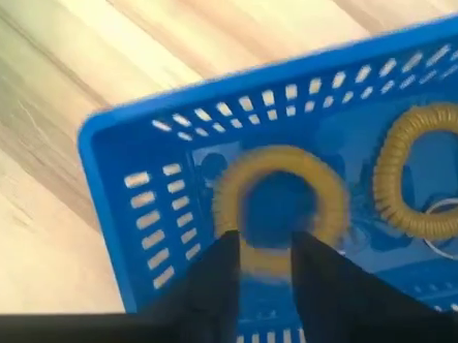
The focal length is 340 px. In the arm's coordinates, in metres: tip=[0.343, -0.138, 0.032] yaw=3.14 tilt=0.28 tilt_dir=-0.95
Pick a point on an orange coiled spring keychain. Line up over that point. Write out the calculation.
Orange coiled spring keychain: pixel (281, 208)
Where the gripper would land: (273, 218)
Offset right in the image ≈ 0.003 m
Offset up in the image ≈ 0.005 m
Image right, in the arm's axes = (cos(yaw), sin(yaw)) = (cos(3.14), sin(3.14)) = (-1.000, 0.002)
Image up, in the arm's axes = (-sin(yaw), cos(yaw)) = (-0.002, -1.000)
Move = offset right × image right + offset up × image up = 0.003 × (-1.000, 0.002) + 0.005 × (-0.002, -1.000) = (-0.003, -0.005) m
Goal = tip + move = (0.343, -0.138) + (-0.003, -0.005) = (0.340, -0.143) m
Length of the move = √((-0.003)² + (-0.005)²) = 0.006 m
Lined up before the move (within 0.02 m)? 0.006 < 0.02, so yes
